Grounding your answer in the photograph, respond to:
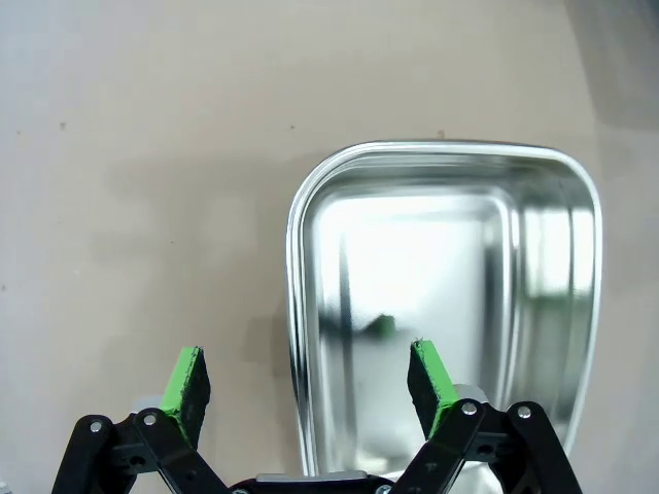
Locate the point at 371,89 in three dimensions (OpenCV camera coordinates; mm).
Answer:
(20, -77, 166)

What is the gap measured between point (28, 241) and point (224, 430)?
145 millimetres

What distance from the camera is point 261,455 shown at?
0.178 metres

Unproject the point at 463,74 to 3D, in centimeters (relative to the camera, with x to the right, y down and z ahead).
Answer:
(7.0, -9.1, 17.0)

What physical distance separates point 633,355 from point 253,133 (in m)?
0.295

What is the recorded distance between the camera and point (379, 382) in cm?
18.1

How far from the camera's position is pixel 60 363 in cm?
16.0

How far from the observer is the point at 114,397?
0.166m

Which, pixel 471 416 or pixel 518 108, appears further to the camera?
pixel 518 108

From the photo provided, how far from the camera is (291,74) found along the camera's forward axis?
0.161m

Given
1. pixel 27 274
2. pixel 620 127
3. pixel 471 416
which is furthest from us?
pixel 620 127

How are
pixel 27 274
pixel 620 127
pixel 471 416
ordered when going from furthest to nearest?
pixel 620 127 → pixel 27 274 → pixel 471 416

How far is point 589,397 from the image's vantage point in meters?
0.202

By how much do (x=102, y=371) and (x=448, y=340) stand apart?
180 mm

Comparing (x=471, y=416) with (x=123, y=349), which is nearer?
(x=471, y=416)

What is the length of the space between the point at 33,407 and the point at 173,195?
0.159m

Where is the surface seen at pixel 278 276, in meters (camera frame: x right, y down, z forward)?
(-0.023, 0.011, 0.169)

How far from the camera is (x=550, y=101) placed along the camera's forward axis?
177mm

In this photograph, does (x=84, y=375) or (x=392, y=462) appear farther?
(x=392, y=462)

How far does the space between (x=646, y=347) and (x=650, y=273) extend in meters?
0.059

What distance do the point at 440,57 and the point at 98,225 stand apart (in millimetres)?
189

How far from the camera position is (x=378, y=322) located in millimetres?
176

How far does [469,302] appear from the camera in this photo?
17.9cm
